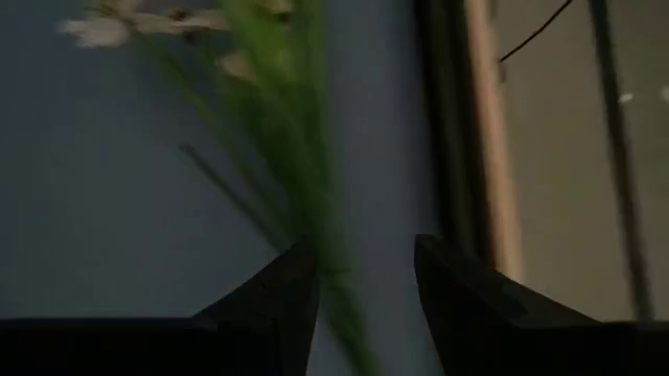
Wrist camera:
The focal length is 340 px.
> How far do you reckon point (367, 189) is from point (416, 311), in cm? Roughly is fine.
6 centimetres
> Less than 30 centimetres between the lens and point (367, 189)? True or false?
true
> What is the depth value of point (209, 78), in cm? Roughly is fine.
16 centimetres
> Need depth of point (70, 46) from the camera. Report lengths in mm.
152 millimetres
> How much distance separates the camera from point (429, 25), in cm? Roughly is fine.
16 centimetres
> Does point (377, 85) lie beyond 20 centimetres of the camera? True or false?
false
